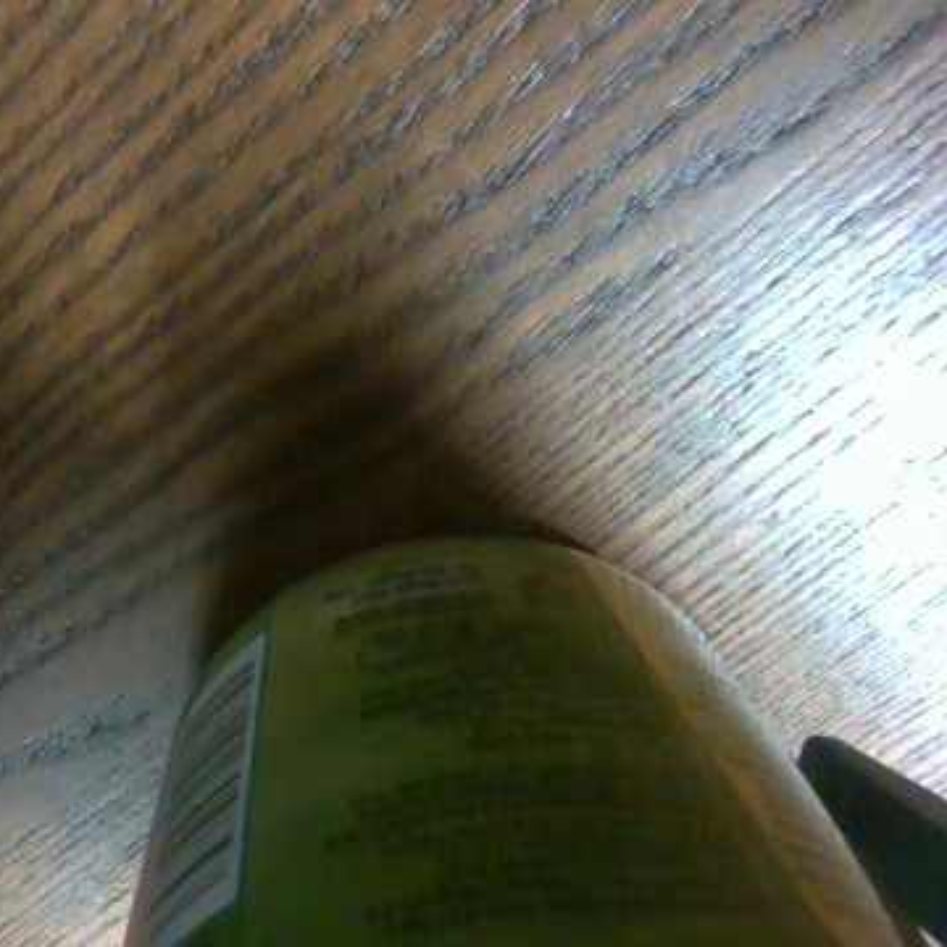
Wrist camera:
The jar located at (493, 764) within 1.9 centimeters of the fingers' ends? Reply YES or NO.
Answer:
NO.
